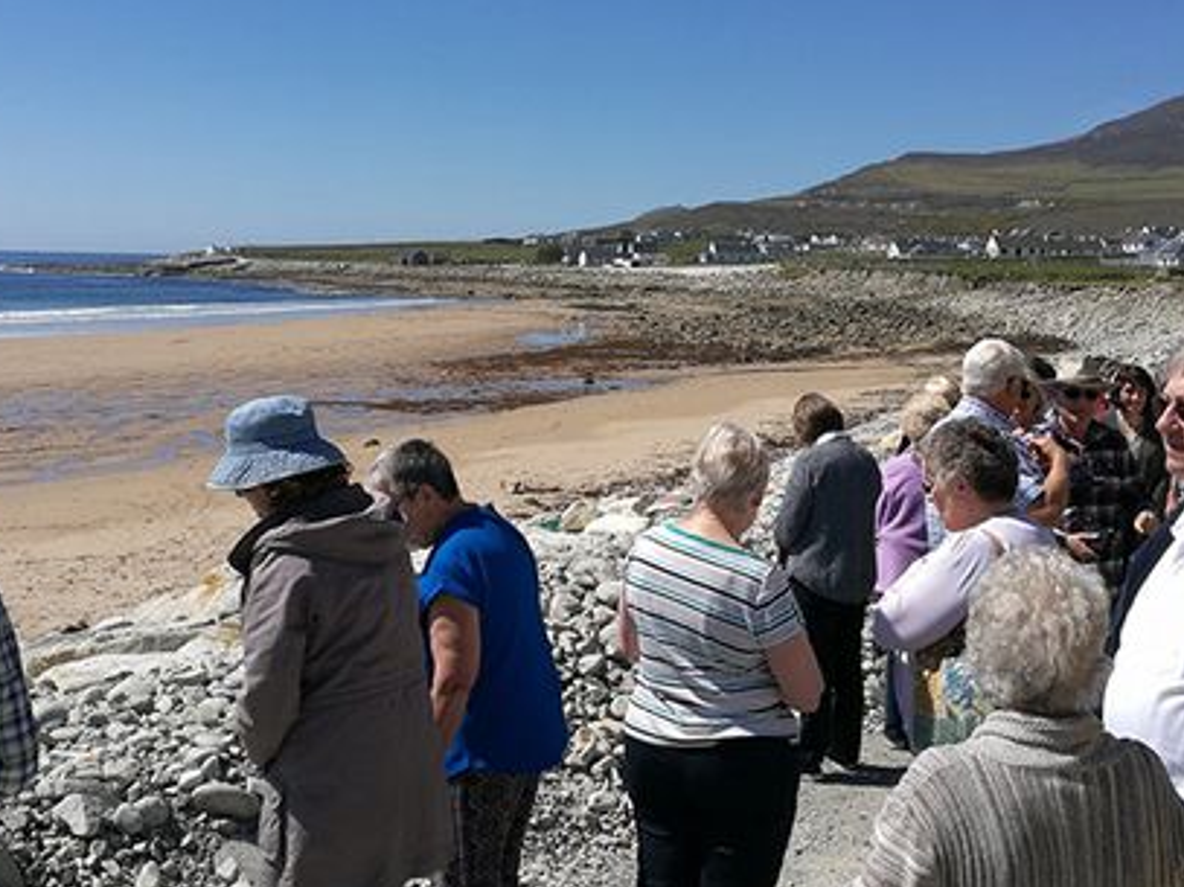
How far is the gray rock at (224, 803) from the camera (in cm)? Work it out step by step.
Opposite edges: (188, 799), (260, 809)
Physical span ≈ 28.8 cm
Span in the image = √((260 - 188)² + (809 - 799)²) = 73 px
Focal length ≈ 1300 px
Depth = focal length × physical span / span in the image = 1300 × 28.8 / 73 = 512.9 cm
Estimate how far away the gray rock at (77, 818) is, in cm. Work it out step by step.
Opposite edges: (51, 814), (103, 814)
Physical span ≈ 19.8 cm
Span in the image = 103 - 51 = 52 px
Depth = focal length × physical span / span in the image = 1300 × 19.8 / 52 = 495.0 cm
